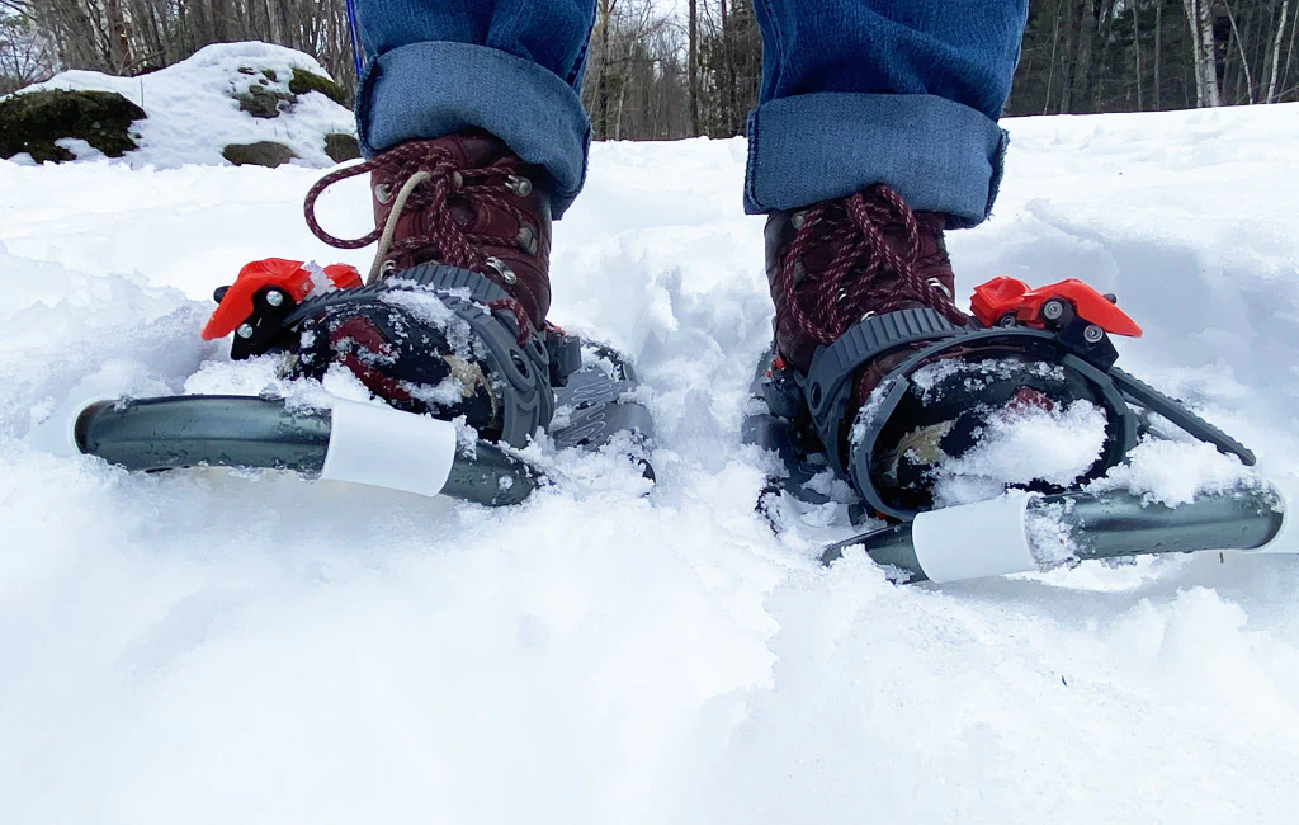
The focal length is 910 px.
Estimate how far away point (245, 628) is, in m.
0.320
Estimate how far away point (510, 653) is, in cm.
32.7
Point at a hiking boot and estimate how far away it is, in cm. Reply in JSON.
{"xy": [907, 310], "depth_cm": 51.8}
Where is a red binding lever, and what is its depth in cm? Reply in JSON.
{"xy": [1030, 305], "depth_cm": 46.7}
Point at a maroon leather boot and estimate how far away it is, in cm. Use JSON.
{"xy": [473, 260], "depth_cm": 54.8}
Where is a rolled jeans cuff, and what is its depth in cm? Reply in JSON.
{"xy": [874, 152], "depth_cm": 57.9}
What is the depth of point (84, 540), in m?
0.341
